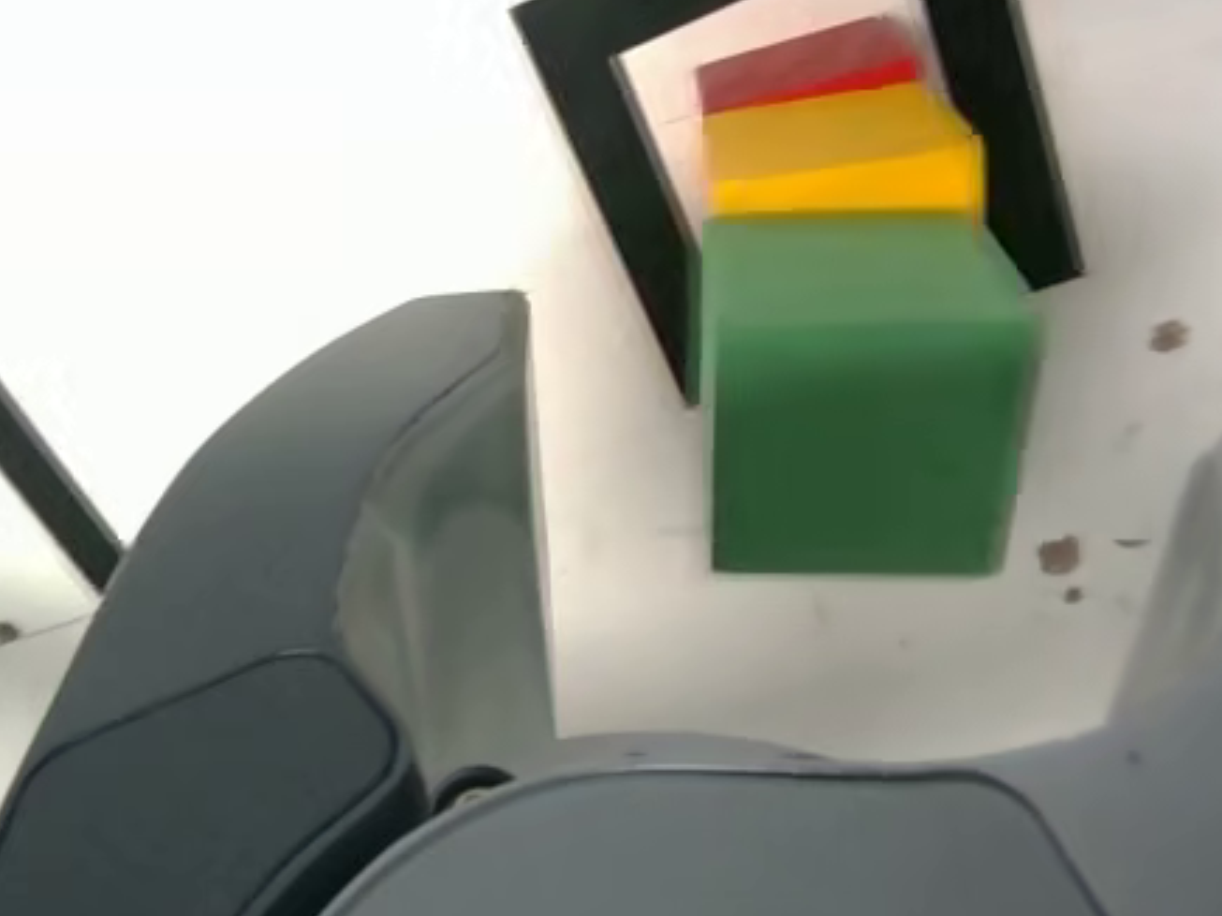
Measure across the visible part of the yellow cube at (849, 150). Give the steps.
Real size ≈ 4.4 cm
Endpoints: (706, 148), (981, 152)
Size in the image = √((981 - 706)² + (152 - 148)²) = 275 px
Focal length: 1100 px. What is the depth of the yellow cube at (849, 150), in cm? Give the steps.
Distance from the camera = focal length · real size / size in the image = 1100 · 4.4 / 275 = 17.6 cm
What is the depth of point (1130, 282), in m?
0.250
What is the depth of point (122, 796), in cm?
6.7
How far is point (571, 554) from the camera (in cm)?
30.8
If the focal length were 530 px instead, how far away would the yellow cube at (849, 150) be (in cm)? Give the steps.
Distance from the camera = focal length · real size / size in the image = 530 · 4.4 / 275 = 8.5 cm
